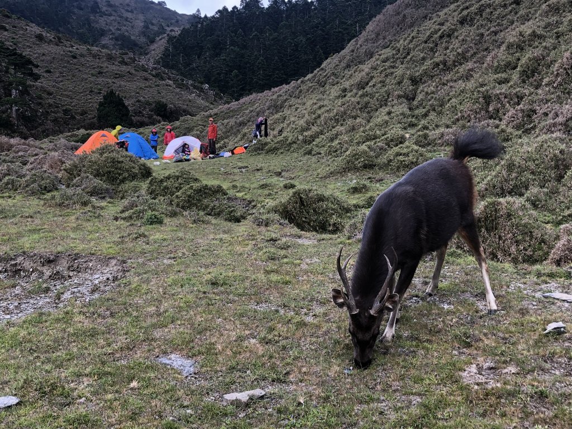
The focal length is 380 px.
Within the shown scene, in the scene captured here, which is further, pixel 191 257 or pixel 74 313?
pixel 191 257

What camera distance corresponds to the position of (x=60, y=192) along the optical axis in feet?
49.5

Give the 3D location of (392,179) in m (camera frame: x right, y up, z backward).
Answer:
(4.40, 1.44, -15.55)

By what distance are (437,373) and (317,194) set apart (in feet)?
30.1

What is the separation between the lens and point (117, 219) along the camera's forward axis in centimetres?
1247

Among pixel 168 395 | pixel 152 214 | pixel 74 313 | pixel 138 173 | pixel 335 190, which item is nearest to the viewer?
pixel 168 395

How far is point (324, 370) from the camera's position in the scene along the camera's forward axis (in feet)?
14.3

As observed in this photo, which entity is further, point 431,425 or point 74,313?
point 74,313

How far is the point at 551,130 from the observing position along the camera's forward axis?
13.3 metres

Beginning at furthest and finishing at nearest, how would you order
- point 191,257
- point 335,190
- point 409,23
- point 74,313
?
point 409,23
point 335,190
point 191,257
point 74,313

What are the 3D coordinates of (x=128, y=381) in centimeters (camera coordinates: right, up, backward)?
(-178, -189, -428)

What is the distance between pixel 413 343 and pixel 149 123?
52.6m

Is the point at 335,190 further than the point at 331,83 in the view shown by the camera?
No

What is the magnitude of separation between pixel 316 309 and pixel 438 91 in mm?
19825

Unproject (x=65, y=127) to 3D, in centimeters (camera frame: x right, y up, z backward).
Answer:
(-2661, 1049, -4569)

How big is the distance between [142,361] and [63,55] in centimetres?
6887

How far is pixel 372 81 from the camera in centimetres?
2756

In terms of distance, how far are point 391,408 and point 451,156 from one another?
4.24 metres

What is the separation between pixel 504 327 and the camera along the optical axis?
4836mm

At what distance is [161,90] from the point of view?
62062 millimetres

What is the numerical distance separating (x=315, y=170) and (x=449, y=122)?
7.00m

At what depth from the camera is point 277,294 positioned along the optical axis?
674 centimetres

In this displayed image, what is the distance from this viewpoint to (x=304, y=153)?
79.9 ft
